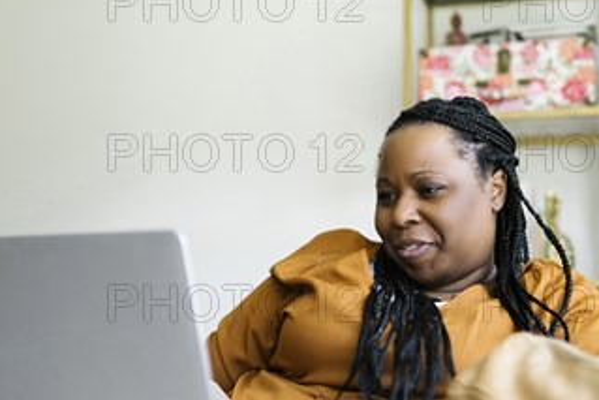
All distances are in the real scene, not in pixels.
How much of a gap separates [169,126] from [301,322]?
1.65 m

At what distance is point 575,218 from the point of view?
2.94 m

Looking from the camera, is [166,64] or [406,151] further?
[166,64]

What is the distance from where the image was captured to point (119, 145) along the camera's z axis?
337 centimetres

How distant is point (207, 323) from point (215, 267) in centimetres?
17

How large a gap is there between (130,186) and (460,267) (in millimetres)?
1678

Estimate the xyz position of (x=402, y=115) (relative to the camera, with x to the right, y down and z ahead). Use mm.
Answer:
(178, -146, 1944)

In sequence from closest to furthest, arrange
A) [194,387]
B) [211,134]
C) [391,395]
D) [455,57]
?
[194,387] → [391,395] → [455,57] → [211,134]

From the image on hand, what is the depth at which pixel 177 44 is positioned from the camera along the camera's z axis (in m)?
3.35

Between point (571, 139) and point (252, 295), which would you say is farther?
point (571, 139)

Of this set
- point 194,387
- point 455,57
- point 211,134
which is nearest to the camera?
point 194,387

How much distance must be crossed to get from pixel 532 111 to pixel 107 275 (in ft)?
5.58

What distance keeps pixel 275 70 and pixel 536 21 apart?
2.44 feet

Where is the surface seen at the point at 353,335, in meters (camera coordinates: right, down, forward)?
(0.08, 0.21, 1.74)

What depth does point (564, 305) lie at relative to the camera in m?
1.75

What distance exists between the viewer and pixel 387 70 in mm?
3121

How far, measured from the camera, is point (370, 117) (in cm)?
312

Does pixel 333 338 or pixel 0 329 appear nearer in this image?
pixel 0 329

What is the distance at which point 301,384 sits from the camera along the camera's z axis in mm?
1797

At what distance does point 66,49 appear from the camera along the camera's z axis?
3.47 meters

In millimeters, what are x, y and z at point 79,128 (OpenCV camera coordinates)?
(-669, -217, 3424)

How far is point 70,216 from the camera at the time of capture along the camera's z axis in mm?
3399

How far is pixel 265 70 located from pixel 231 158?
0.27m
